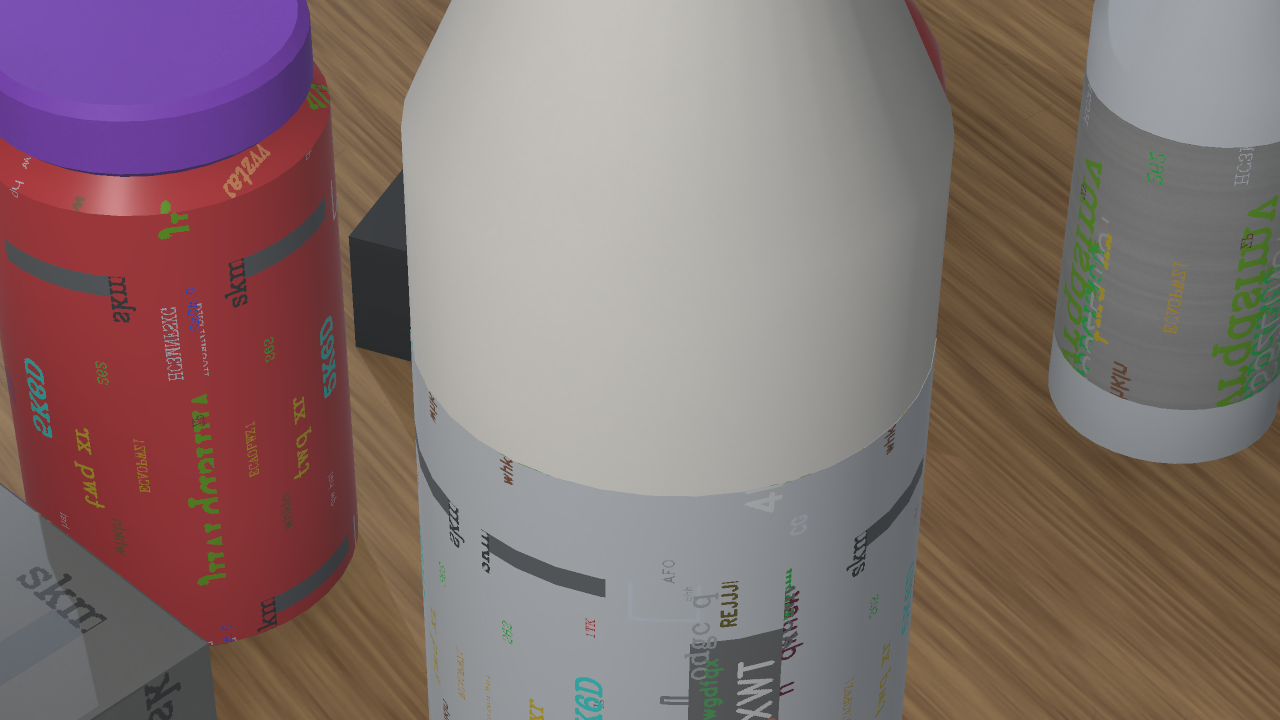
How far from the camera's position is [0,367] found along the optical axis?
668 millimetres

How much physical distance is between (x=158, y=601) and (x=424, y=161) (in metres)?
0.204

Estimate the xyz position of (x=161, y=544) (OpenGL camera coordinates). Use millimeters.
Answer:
(-90, -35, -576)

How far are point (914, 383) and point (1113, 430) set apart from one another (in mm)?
229

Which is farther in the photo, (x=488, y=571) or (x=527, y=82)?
(x=488, y=571)

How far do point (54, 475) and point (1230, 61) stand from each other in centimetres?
23.8

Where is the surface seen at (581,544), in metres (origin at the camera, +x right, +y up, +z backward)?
(-0.008, -0.026, -0.421)

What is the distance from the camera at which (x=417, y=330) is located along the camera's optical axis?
429 millimetres

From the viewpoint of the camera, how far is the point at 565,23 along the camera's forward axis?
385 mm

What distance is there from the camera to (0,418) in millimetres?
655

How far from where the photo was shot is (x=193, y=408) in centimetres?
55.6

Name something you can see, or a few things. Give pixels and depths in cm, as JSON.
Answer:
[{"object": "jar", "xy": [178, 299], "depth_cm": 54.0}]

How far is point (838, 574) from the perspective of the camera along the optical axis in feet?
1.420

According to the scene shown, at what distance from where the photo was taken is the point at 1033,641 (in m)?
0.605

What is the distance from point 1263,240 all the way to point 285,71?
206 millimetres

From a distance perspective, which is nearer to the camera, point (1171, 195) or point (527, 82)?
point (527, 82)

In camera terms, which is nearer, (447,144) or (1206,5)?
(447,144)

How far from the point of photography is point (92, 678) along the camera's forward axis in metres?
0.496
